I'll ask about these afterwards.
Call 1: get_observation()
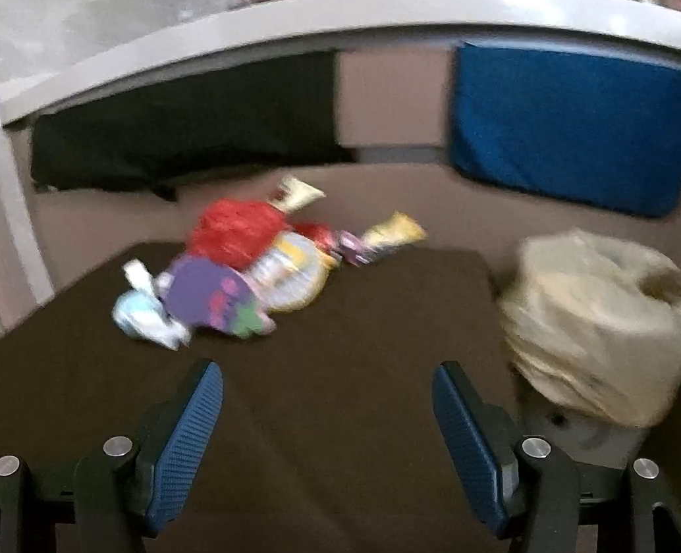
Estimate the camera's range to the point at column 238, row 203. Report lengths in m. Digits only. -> 0.406
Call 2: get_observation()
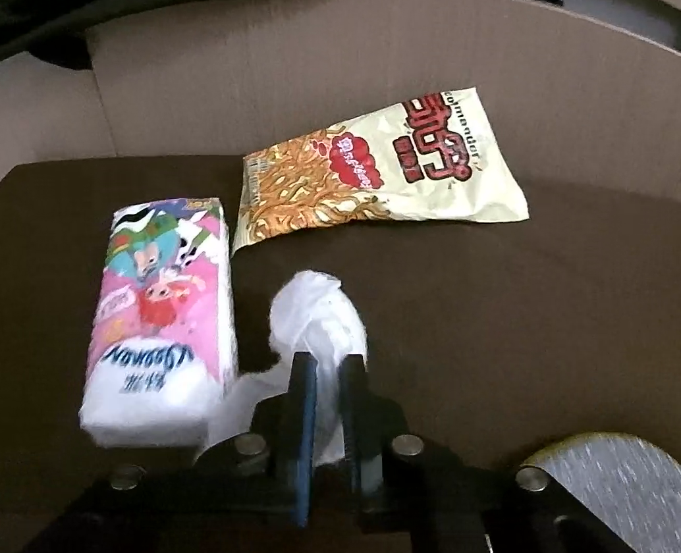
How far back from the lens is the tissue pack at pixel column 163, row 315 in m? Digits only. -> 0.134
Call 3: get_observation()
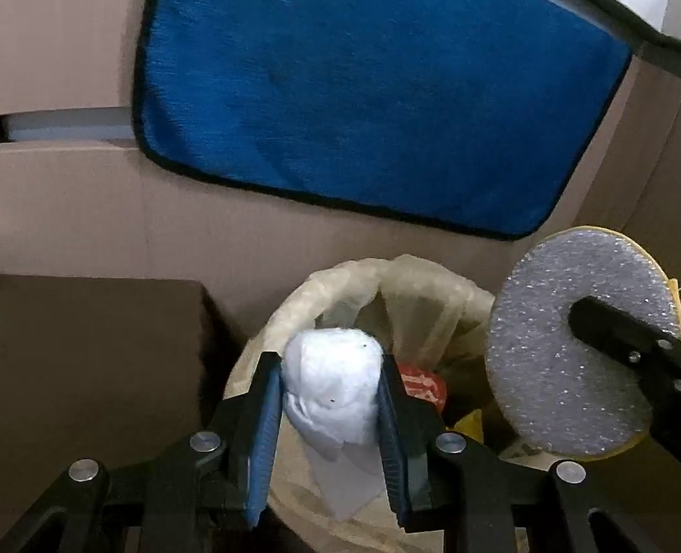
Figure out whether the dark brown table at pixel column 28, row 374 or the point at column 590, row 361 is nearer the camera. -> point at column 590, row 361
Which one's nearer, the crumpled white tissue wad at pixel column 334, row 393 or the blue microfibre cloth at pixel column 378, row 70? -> crumpled white tissue wad
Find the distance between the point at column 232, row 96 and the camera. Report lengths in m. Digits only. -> 0.227
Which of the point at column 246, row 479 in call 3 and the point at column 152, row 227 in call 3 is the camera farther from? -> point at column 152, row 227 in call 3
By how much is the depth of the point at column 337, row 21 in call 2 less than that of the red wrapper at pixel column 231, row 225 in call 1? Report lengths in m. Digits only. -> 0.192
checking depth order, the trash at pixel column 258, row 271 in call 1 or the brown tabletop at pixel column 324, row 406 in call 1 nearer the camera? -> brown tabletop
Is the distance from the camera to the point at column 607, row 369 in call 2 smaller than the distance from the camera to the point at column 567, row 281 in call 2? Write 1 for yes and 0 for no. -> 1
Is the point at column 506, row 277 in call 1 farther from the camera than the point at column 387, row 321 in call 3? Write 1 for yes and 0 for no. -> 1
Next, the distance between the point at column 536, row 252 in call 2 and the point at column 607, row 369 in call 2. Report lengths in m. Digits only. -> 0.074
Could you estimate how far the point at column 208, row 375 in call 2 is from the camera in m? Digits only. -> 0.122
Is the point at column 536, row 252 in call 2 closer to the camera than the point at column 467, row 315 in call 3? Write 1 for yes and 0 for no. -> 1
